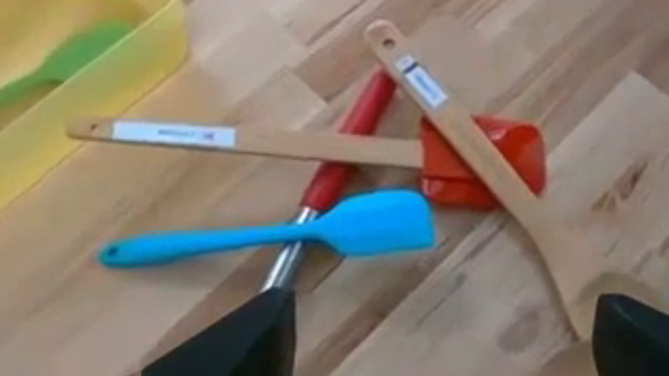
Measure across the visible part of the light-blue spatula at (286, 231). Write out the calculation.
Real size ~ 20.2 cm
Edges: (105, 248), (430, 218)
Size in pixels = sqrt((430 - 105)**2 + (248 - 218)**2) = 326 px
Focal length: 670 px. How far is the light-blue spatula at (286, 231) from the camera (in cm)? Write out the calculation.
Distance from the camera = focal length * real size / size in pixels = 670 * 20.2 / 326 = 41.5 cm
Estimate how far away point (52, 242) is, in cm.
42.5
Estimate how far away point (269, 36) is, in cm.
48.7
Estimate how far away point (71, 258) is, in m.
0.422
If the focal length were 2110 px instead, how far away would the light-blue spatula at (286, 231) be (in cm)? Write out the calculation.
Distance from the camera = focal length * real size / size in pixels = 2110 * 20.2 / 326 = 130.7 cm
